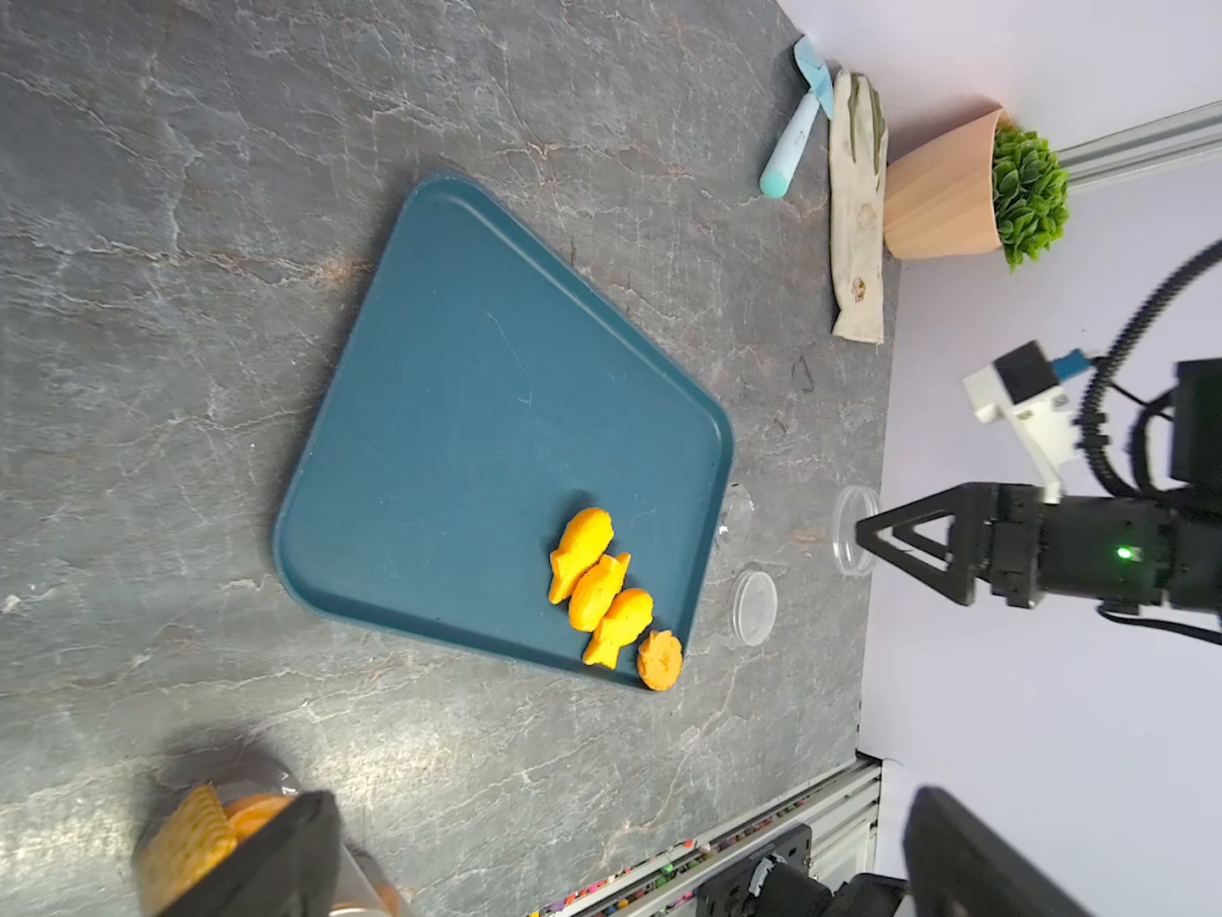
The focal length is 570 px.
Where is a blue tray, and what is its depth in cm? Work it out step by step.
Position in the image: (508, 411)
Edge pixels: (468, 647), (558, 258)
Size in the image = √((558 - 468)² + (647 - 258)²) = 399 px
Physical size ≈ 22.0 cm
Distance from the camera = focal length · physical size / size in the image = 570 · 22.0 / 399 = 31.4 cm
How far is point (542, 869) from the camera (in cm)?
37.2
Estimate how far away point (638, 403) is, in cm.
40.6
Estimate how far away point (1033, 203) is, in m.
0.600
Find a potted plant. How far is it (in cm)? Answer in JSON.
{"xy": [977, 192], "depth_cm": 58.5}
